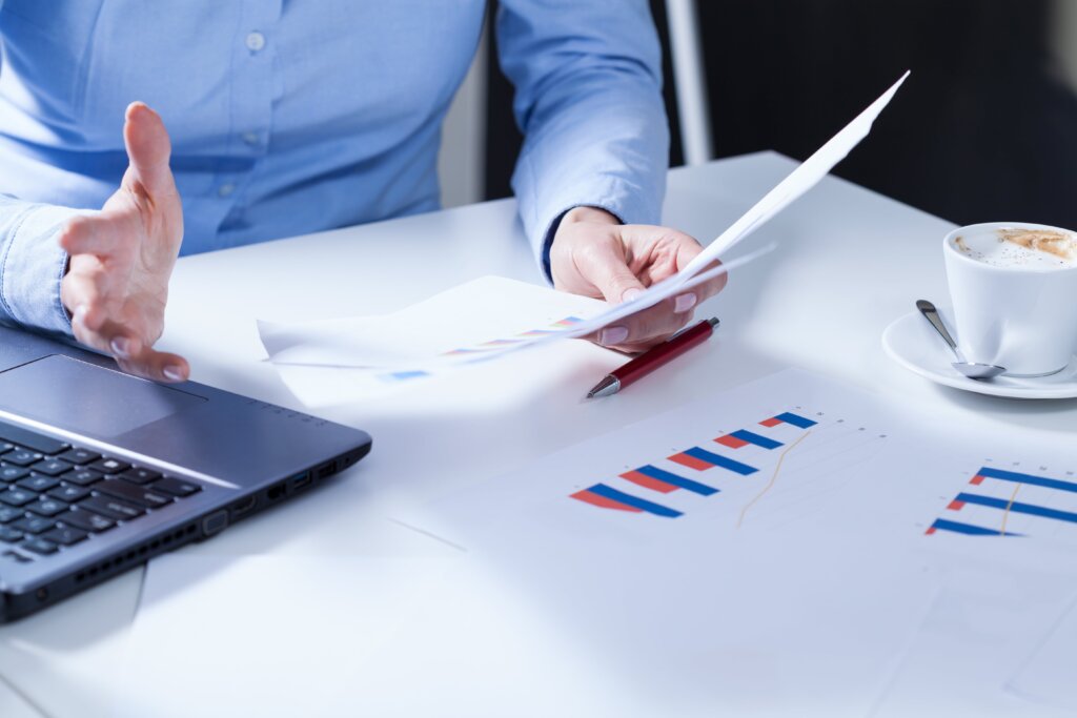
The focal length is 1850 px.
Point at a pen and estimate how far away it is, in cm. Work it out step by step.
Location: (654, 359)
Opposite edges: (587, 397), (717, 321)
Span in pixels = √((717 - 587)² + (397 - 321)²) = 151 px
Physical span ≈ 10.3 cm
Depth = focal length × physical span / span in pixels = 1850 × 10.3 / 151 = 126.2 cm
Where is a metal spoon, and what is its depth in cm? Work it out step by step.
Location: (953, 347)
Opposite edges: (916, 301), (987, 378)
Span in pixels = √((987 - 916)² + (378 - 301)²) = 105 px
Physical span ≈ 7.1 cm
Depth = focal length × physical span / span in pixels = 1850 × 7.1 / 105 = 125.1 cm
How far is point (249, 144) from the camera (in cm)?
159.5
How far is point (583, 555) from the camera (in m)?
1.035
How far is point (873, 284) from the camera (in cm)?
144.6
